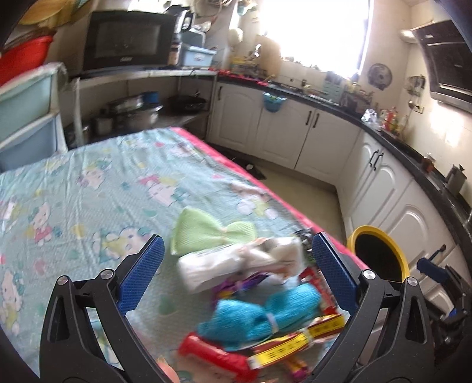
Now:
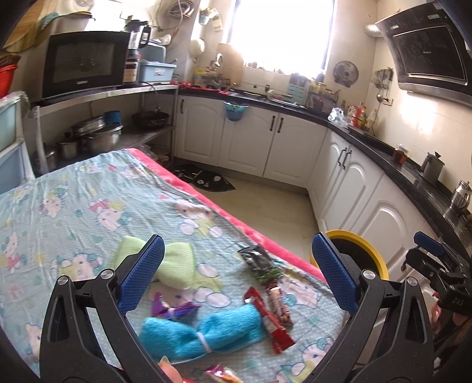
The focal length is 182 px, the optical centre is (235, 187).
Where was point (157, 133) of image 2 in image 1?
[193, 117]
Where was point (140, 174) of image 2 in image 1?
[190, 153]
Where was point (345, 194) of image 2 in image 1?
[373, 194]
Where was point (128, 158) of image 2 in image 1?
[175, 137]
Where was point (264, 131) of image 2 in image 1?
[300, 125]
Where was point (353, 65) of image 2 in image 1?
[387, 69]
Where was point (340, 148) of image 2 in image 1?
[373, 150]
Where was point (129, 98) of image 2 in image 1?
[166, 81]
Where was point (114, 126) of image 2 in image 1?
[153, 106]
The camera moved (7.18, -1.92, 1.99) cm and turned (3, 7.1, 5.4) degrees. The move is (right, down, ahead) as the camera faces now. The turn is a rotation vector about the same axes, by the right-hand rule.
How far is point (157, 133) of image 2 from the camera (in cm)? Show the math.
In image 1: (193, 117)
Lens distortion: too large to triangulate
Estimated depth ≈ 121.4 cm
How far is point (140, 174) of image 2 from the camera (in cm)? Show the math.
In image 1: (190, 153)
Lens distortion: too large to triangulate
Estimated depth ≈ 46.0 cm
